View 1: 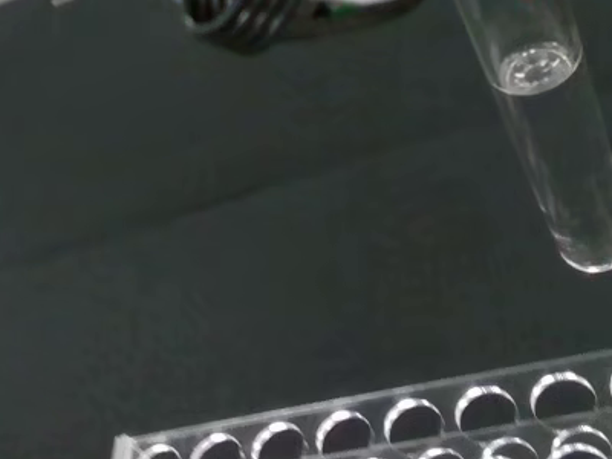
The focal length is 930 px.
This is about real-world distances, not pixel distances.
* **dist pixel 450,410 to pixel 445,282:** 108 millimetres
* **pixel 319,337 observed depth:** 431 millimetres
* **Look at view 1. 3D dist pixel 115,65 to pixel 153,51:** 31 millimetres
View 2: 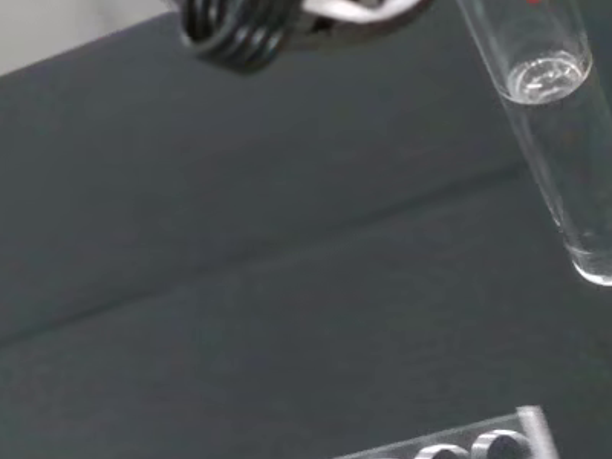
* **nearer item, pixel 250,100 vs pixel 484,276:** pixel 484,276
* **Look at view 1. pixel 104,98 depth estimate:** 629 millimetres
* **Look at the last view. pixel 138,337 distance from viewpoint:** 561 millimetres
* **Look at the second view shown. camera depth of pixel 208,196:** 627 millimetres
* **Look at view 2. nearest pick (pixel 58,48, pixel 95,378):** pixel 95,378
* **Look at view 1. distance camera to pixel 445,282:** 425 millimetres
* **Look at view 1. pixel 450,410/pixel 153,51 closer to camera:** pixel 450,410
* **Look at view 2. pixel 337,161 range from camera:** 610 millimetres
